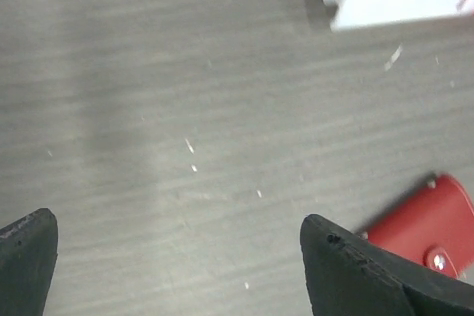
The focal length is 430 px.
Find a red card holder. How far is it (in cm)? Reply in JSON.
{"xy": [432, 233], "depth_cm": 34.7}
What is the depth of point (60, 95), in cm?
30.3
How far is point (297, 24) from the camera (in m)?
0.336
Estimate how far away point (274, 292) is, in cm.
34.5
